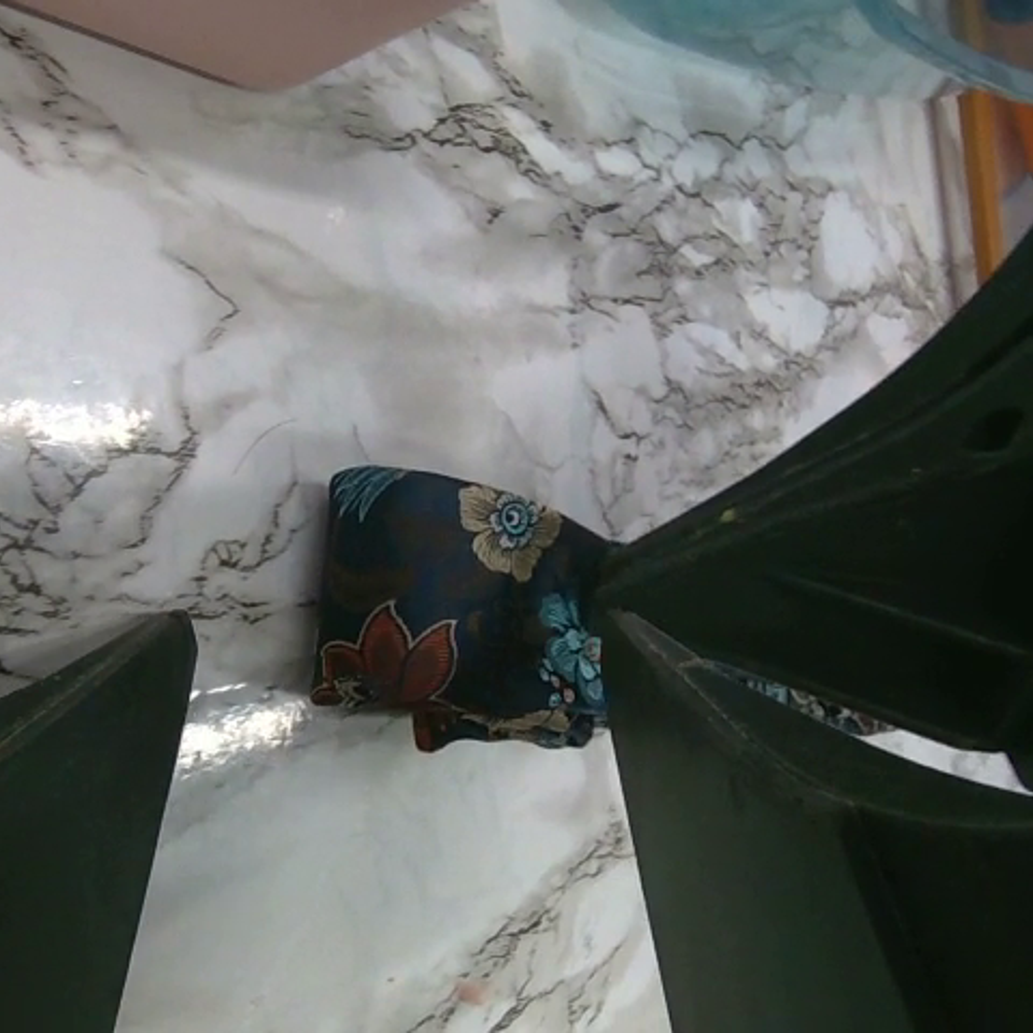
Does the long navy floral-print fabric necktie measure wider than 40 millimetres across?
Yes.

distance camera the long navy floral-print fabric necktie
160 millimetres.

